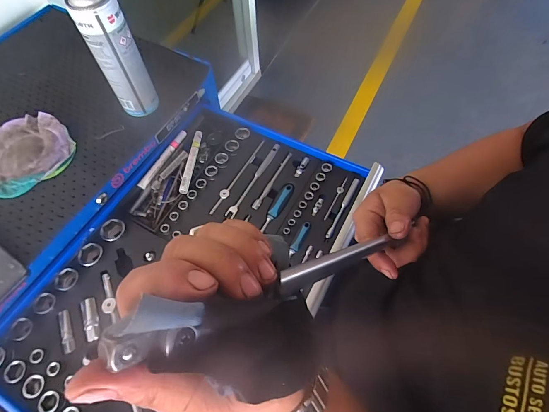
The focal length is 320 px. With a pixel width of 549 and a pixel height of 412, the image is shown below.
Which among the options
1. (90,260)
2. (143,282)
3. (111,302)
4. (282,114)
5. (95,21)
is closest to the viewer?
(143,282)

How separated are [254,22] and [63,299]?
1588 millimetres

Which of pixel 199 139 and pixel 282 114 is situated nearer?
pixel 199 139

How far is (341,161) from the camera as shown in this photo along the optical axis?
61.0cm

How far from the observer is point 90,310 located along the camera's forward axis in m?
0.496

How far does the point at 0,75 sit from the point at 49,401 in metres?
0.603

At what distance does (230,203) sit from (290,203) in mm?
109

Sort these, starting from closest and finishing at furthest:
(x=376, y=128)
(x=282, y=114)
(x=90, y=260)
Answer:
(x=90, y=260) < (x=282, y=114) < (x=376, y=128)

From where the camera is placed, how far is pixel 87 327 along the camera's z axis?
1.599 ft

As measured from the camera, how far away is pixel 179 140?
640mm

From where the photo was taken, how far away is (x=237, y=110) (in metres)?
1.906

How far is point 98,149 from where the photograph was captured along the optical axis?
55.0cm

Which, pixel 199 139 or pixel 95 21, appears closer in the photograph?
pixel 95 21

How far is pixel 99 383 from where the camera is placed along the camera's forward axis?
12.1 centimetres

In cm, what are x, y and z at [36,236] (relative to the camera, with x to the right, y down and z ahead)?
(-35.2, 4.5, 47.6)

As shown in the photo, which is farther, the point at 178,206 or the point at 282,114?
the point at 282,114

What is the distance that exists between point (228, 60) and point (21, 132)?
1.759 metres

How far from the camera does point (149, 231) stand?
565mm

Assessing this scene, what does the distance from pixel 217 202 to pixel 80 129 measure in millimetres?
271

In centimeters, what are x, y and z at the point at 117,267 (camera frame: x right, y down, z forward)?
(-26.2, 10.3, 53.8)

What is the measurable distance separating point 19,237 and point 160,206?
0.682 ft

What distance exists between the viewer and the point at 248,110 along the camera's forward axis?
187.7cm

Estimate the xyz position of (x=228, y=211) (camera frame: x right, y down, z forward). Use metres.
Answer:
(-0.084, 0.009, 0.585)
